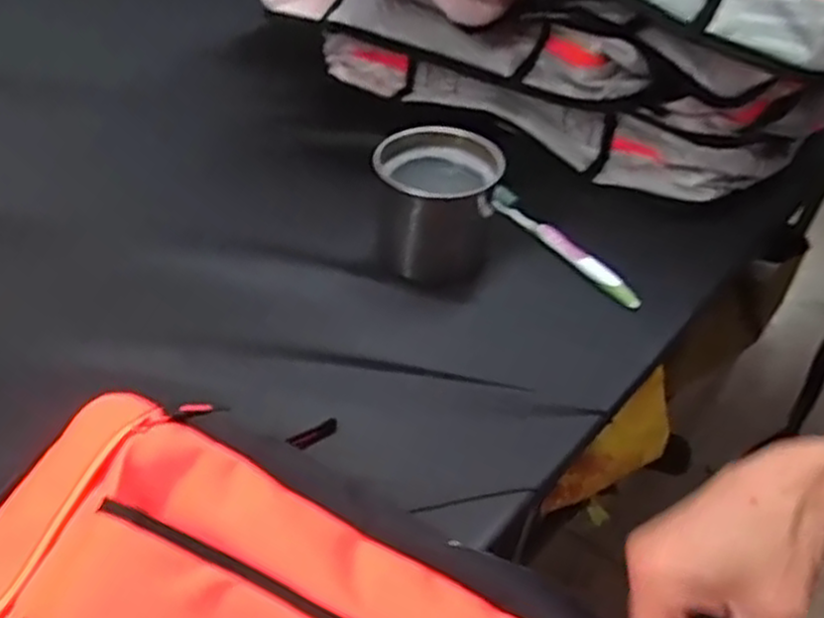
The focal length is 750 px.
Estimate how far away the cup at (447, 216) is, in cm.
65.5
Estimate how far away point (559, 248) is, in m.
0.684
